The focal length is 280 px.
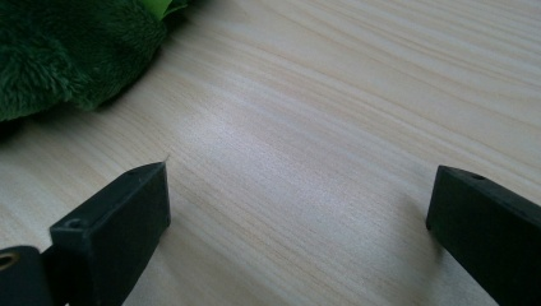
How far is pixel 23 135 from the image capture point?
0.115 metres

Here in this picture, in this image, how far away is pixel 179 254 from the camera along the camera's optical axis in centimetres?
9.3

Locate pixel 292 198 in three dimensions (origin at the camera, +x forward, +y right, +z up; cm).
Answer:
(10.2, 0.8, -1.7)

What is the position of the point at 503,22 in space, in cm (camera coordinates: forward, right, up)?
(14.3, 12.1, 6.8)

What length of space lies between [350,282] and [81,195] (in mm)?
100

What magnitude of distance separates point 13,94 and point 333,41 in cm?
13.2

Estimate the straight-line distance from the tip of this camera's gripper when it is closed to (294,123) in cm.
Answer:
2.0

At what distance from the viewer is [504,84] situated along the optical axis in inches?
4.91

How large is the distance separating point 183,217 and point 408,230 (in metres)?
0.079

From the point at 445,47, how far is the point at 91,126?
0.169 metres

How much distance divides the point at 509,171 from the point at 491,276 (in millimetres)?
62

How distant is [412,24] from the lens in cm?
14.4

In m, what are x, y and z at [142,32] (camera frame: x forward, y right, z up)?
(0.118, -0.055, 0.051)

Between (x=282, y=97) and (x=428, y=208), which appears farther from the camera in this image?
(x=282, y=97)

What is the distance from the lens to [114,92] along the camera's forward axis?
0.389 feet

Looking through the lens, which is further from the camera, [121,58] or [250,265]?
[121,58]

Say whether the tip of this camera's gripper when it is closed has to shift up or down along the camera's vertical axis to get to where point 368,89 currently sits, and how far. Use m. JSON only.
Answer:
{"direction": "up", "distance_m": 0.035}

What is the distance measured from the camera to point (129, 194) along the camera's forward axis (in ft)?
0.204

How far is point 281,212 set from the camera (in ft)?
0.326

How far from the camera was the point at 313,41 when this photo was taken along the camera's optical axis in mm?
139

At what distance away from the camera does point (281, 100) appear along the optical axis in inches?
4.81

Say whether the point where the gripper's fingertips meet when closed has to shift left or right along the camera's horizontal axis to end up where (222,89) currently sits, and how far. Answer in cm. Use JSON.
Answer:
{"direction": "left", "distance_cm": 3.0}

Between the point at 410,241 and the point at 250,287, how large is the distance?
0.183 ft

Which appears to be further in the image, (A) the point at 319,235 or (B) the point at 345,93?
(B) the point at 345,93

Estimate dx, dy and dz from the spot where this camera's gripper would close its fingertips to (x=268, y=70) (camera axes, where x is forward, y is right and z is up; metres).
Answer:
(0.017, -0.010, 0.045)
